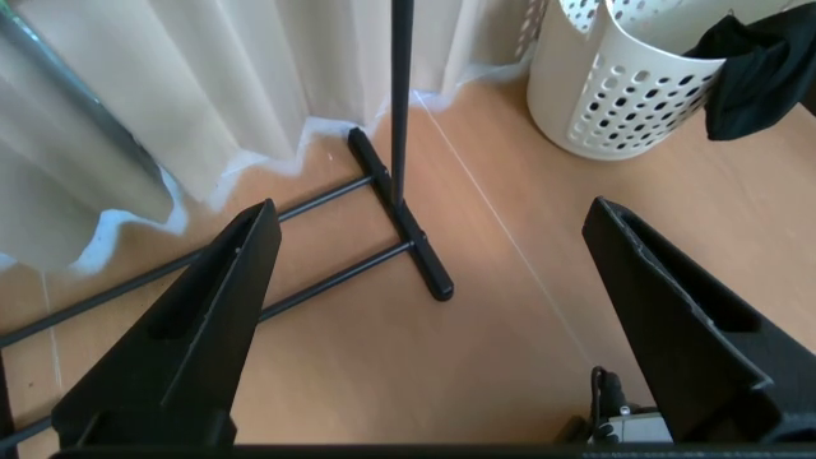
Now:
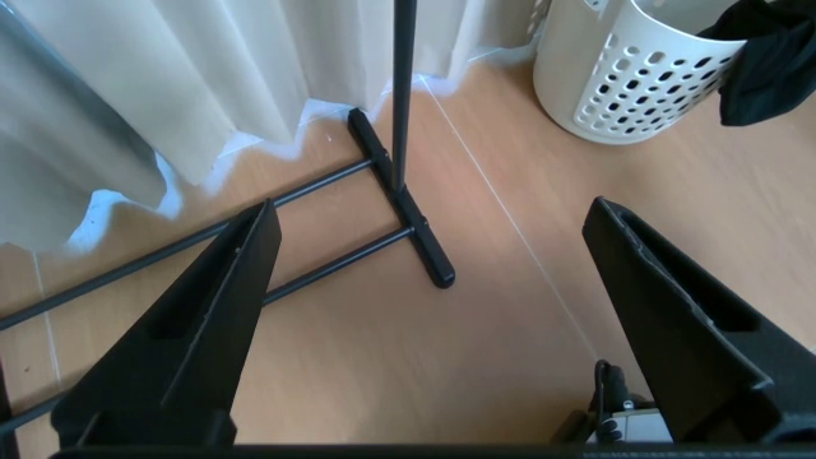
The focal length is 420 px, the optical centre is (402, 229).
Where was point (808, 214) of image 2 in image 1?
[799, 226]
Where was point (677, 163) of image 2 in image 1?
[669, 178]
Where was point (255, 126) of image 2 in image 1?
[258, 143]
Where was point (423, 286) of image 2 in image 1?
[423, 299]
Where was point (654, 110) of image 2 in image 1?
[643, 126]
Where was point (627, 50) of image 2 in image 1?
[614, 69]
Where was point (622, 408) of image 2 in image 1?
[619, 413]
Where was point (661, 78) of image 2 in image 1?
[647, 95]
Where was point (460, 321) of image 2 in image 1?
[460, 334]
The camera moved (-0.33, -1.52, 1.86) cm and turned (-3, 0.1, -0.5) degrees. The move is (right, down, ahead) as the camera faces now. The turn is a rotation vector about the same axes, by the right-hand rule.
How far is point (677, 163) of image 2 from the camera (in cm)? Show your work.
In image 1: (669, 178)
Lens distortion: small
Without the rotation = (669, 178) rotated by (3, -0.1, 0.5) degrees = (671, 158)
Disparity in x = 671 - 677 = -6 px, too small to triangulate
Estimated depth ≈ 88.3 cm
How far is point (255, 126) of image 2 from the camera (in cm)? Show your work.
In image 1: (258, 143)
Lens distortion: small
Without the rotation = (258, 143) rotated by (3, -0.1, 0.5) degrees = (256, 118)
Disparity in y = 118 - 126 = -8 px, too small to triangulate
Estimated depth ≈ 79.6 cm
